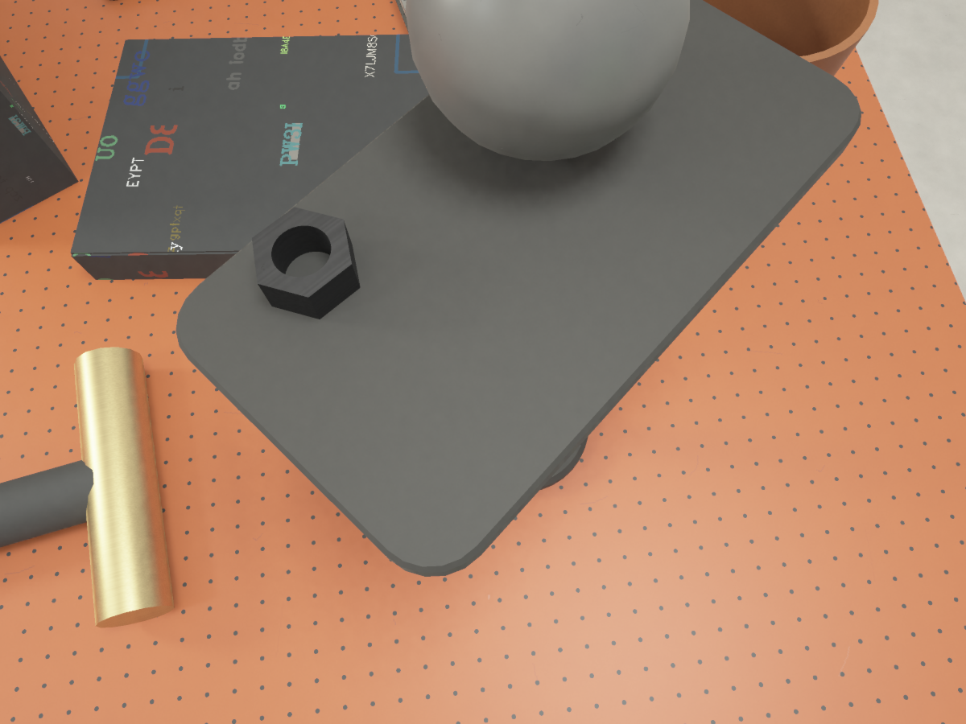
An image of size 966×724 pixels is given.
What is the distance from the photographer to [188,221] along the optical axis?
1.083 ft

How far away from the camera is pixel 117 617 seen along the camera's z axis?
0.863ft

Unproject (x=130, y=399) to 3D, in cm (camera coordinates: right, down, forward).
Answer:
(-14.6, 1.6, 29.8)

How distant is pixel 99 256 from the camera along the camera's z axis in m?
0.325

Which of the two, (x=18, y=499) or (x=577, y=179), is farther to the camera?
(x=18, y=499)

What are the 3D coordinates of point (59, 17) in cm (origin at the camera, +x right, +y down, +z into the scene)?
(-24.5, -20.0, 41.5)

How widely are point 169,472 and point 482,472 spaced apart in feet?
0.713

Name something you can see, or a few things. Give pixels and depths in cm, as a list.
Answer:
- hammer (105, 492): 27.7 cm

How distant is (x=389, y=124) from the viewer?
350 millimetres

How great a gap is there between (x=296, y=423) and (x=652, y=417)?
0.203 metres

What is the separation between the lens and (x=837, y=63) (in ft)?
0.827

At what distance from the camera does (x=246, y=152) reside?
34.5cm

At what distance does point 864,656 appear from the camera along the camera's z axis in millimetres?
273

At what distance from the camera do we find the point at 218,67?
0.367 m

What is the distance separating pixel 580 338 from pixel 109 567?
213 millimetres

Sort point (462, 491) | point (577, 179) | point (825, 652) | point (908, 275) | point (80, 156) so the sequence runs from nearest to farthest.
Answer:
point (462, 491) < point (577, 179) < point (825, 652) < point (908, 275) < point (80, 156)

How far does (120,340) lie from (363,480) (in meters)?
0.245

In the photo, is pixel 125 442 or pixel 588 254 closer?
pixel 588 254
